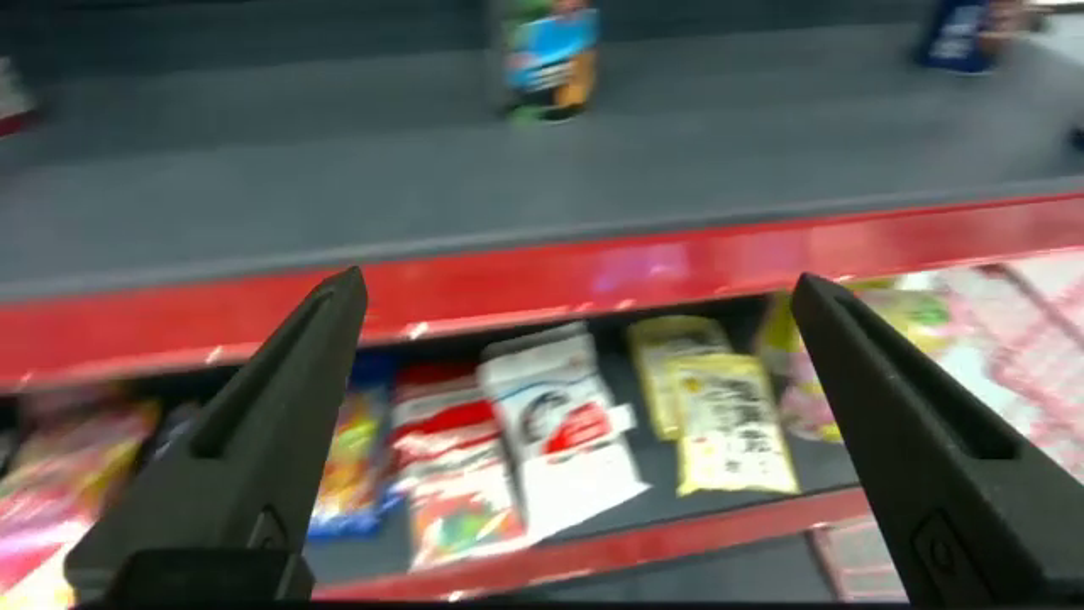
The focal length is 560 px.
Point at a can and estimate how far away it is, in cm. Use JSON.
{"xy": [544, 51], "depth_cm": 36.2}
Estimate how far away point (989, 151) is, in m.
0.367
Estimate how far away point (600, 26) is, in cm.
51.1
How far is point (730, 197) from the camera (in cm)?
32.7
